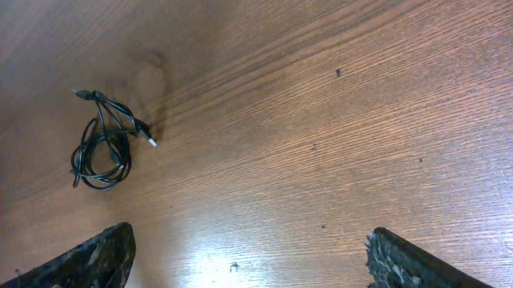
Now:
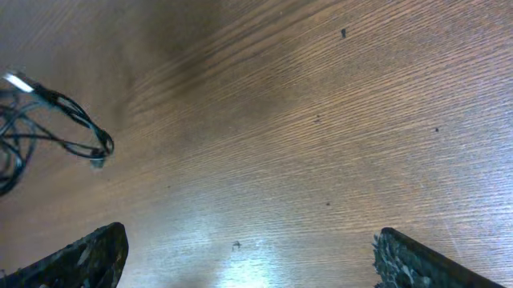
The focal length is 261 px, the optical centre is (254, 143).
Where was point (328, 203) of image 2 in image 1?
[323, 226]
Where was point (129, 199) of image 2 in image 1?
[130, 218]
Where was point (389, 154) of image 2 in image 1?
[378, 180]
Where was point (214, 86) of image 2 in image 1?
[220, 113]
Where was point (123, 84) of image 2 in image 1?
[133, 108]
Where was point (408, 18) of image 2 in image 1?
[393, 63]
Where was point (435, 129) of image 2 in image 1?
[419, 159]
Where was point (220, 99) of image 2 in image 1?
[224, 126]
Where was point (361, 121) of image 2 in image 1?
[353, 150]
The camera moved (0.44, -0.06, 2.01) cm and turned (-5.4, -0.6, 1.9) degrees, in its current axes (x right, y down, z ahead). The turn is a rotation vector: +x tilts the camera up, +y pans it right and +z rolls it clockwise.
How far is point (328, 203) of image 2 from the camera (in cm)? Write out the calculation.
Same point in image 1: (323, 226)
Lens distortion: small
Corrected for the turn = (323, 226) rotated by (5.4, 0.6, -1.9) degrees = (326, 198)
Disparity in y = 198 - 203 = -5 px, too small to triangulate
Estimated depth ≈ 23.0 cm
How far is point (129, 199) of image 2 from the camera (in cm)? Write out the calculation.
Same point in image 1: (130, 218)
Lens distortion: small
Corrected for the turn = (130, 218) rotated by (5.4, 0.6, -1.9) degrees = (138, 196)
Disparity in x = 138 - 129 = 9 px, too small to triangulate
Estimated depth ≈ 36.5 cm
